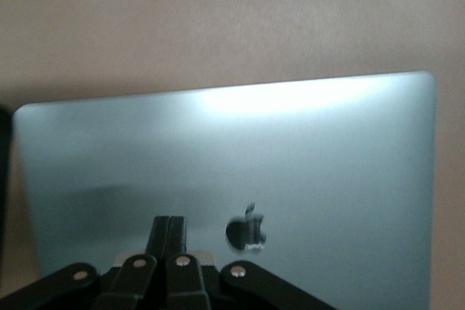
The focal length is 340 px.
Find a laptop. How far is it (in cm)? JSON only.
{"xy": [320, 164], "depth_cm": 24.9}
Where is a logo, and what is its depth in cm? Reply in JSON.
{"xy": [243, 233], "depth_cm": 25.0}
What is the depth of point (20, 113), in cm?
22.5
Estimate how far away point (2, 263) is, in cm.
24.3
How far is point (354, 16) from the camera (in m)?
0.242
